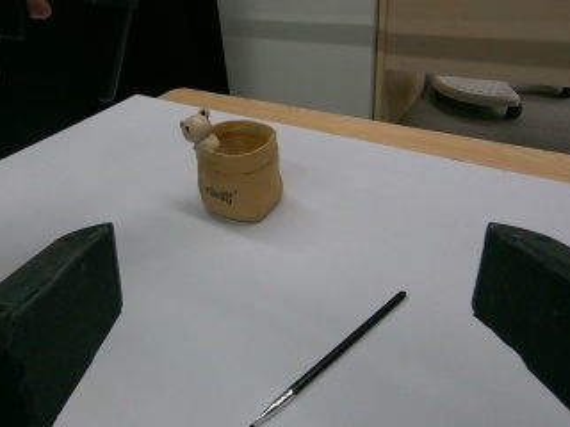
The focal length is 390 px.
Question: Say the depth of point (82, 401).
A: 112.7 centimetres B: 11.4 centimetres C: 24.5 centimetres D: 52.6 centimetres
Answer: C

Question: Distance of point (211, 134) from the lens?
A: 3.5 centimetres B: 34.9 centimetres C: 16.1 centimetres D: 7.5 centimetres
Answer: B

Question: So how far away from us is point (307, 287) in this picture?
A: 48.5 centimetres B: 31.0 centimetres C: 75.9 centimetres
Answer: B

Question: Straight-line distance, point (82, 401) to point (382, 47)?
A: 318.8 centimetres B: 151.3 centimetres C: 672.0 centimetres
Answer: B

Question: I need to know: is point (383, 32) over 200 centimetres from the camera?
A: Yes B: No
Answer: B

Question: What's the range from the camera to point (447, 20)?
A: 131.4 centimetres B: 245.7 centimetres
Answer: A

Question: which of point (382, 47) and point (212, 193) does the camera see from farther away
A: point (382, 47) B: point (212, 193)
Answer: A

